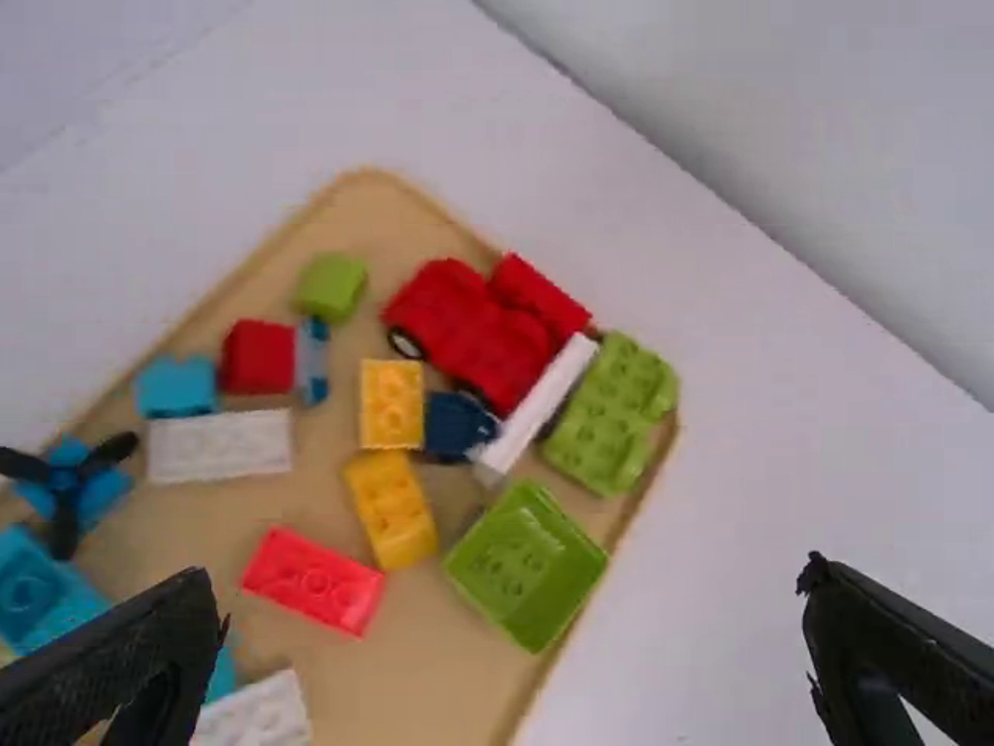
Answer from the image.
The straight-line distance between the gripper tips and the yellow block near (x=392, y=508) is 226 mm.
The straight-line distance between the gripper tips and the tray near (x=441, y=678) is 248 mm.
